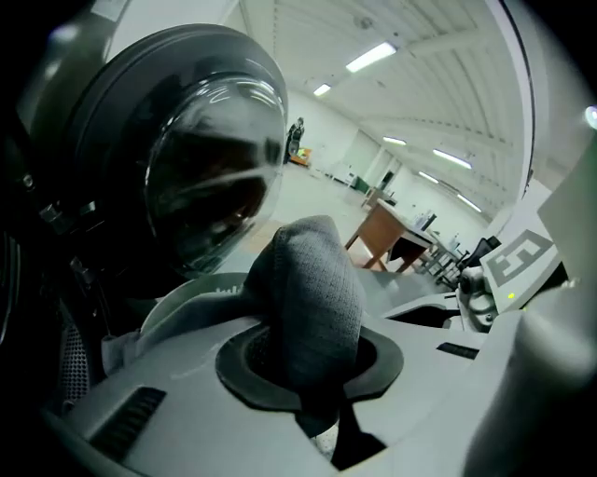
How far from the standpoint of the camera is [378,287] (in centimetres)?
97.3

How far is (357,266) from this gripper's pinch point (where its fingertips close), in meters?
1.220

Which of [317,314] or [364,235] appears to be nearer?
[317,314]

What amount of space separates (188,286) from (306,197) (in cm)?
258.5

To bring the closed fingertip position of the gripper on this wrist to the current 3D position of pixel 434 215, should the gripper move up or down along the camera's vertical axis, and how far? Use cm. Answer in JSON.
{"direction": "up", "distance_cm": 24.3}

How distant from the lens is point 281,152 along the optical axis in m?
0.299

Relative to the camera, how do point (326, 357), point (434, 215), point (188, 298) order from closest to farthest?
point (326, 357) < point (188, 298) < point (434, 215)

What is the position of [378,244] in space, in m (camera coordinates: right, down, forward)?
(0.613, 0.051, 1.070)

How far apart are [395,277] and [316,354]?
1.488 metres

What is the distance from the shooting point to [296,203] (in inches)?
88.69

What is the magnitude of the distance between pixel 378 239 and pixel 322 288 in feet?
3.842

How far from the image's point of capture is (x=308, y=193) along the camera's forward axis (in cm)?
292.3

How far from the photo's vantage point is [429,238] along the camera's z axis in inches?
39.26

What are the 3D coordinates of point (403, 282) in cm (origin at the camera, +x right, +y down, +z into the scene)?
(99.2, 43.9, 119.1)

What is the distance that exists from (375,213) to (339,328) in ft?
4.168

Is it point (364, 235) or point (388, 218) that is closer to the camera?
point (388, 218)

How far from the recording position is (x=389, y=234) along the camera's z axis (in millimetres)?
977

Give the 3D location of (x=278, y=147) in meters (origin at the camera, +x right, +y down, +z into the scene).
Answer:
(-0.053, -0.199, 0.276)

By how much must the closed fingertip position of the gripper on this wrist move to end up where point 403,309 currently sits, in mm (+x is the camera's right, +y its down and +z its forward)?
(117, 36, 34)

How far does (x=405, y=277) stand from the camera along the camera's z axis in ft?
4.253

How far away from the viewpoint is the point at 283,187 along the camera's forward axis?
2562 mm

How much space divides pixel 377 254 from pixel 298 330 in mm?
1160

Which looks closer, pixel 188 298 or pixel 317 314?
pixel 317 314

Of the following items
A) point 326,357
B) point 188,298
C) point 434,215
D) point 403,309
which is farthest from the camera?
point 434,215

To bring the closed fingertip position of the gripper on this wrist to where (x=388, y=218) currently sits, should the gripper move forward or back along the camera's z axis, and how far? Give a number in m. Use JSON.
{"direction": "forward", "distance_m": 0.898}

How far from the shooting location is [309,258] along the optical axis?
8.4 centimetres

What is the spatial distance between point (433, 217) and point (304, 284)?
4.572 ft
